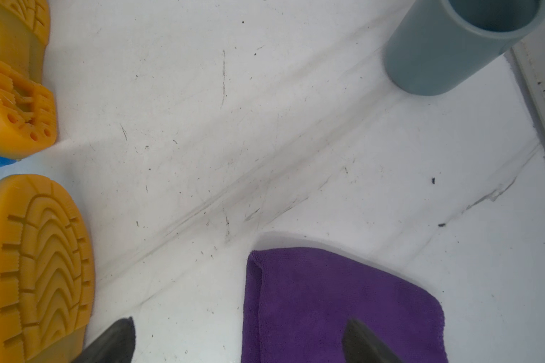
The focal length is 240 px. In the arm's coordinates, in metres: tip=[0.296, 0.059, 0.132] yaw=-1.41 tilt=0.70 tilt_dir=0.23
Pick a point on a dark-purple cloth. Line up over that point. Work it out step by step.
Dark-purple cloth: at (310, 288)
Spot straight below the gripper: (249, 291)
Gap right in the image ≈ 0.050 m
Gap up in the image ≈ 0.003 m
Image right, in the arm's axes = (cos(yaw), sin(yaw)) = (cos(-1.41), sin(-1.41)) = (0.160, -0.987)
Image up, in the arm's axes = (-sin(yaw), cos(yaw)) = (0.987, 0.160)
Move = gap right · image right + gap up · image up = 0.050 · (0.160, -0.987) + 0.003 · (0.987, 0.160) = (0.011, -0.049) m
New position = tip + move = (0.296, 0.059) + (0.011, -0.049) = (0.307, 0.010) m
Length of the move = √(0.011² + (-0.049)²) = 0.050 m
Lined up before moving (within 0.02 m)? 0.050 ≥ 0.02, so no
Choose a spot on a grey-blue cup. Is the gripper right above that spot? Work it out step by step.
Grey-blue cup: at (429, 45)
Spot straight below the gripper: (249, 291)
Gap right in the image ≈ 0.144 m
Gap up in the image ≈ 0.179 m
Image right, in the arm's axes = (cos(yaw), sin(yaw)) = (cos(-1.41), sin(-1.41)) = (0.160, -0.987)
Image up, in the arm's axes = (-sin(yaw), cos(yaw)) = (0.987, 0.160)
Move = gap right · image right + gap up · image up = 0.144 · (0.160, -0.987) + 0.179 · (0.987, 0.160) = (0.200, -0.113) m
New position = tip + move = (0.296, 0.059) + (0.200, -0.113) = (0.496, -0.054) m
Length of the move = √(0.200² + (-0.113)²) = 0.230 m
Lined up (within 0.02 m)? 0.230 ≥ 0.02, so no
